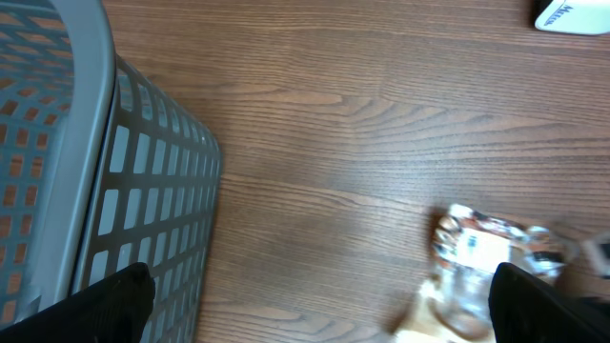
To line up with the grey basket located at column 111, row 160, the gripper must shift left.
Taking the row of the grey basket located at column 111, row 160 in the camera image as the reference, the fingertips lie below it.
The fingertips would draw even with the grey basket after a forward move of 8 centimetres.
